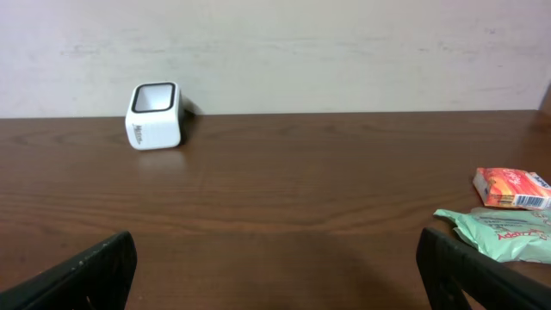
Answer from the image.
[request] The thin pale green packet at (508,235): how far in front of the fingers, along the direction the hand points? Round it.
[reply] The thin pale green packet at (508,235) is 16 centimeters ahead.
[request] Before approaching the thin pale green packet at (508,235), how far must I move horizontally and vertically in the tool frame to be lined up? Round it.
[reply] The sideways and vertical offset from the gripper's axis to the thin pale green packet at (508,235) is 25 centimeters to the right and 13 centimeters down.
